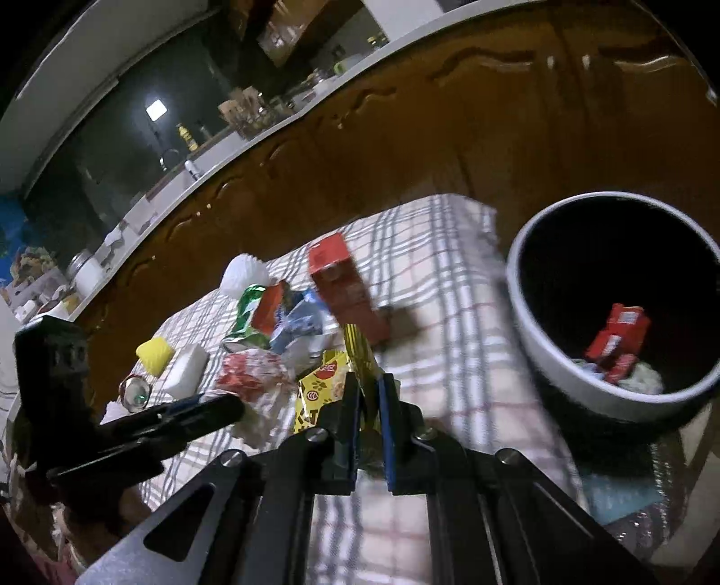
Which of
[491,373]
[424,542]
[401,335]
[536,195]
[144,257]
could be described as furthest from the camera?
[144,257]

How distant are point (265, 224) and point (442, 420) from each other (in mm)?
1465

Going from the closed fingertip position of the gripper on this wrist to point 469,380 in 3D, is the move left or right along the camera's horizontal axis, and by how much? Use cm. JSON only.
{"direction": "right", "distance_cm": 6.3}

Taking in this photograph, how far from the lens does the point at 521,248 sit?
0.188m

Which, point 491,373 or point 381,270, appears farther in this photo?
point 381,270

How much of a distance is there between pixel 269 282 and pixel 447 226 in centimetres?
27.5

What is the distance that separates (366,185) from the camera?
4.129 ft

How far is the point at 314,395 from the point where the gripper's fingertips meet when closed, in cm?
2.8

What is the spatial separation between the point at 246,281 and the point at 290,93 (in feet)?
5.793

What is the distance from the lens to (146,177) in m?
1.358

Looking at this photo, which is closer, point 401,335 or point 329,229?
point 401,335

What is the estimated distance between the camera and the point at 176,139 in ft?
4.434

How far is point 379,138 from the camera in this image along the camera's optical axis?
0.875m

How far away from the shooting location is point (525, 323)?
0.489ft

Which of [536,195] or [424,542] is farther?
[536,195]

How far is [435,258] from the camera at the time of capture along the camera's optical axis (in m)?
0.252

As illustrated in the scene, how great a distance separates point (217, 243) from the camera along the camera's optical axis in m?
1.303

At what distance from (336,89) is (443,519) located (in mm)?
1154

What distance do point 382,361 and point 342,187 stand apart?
1.484 metres

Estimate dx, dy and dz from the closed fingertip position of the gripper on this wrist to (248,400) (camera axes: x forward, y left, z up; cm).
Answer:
(2.5, 7.4, -2.0)

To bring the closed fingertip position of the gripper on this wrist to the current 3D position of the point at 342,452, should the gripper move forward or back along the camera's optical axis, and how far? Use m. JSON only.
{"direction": "back", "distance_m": 0.052}

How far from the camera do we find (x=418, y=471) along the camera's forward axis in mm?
69

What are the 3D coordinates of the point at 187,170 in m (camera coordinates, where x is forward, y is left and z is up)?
(1.393, 1.194, 0.923)

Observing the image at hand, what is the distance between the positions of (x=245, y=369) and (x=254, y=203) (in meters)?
1.400

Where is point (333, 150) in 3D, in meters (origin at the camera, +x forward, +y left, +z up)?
(1.242, 0.170, 0.809)

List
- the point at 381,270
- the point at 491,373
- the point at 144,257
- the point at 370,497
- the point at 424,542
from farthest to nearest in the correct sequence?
the point at 144,257 > the point at 381,270 > the point at 491,373 > the point at 370,497 > the point at 424,542

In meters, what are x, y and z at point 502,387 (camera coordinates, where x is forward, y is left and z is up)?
(0.145, -0.080, -0.046)
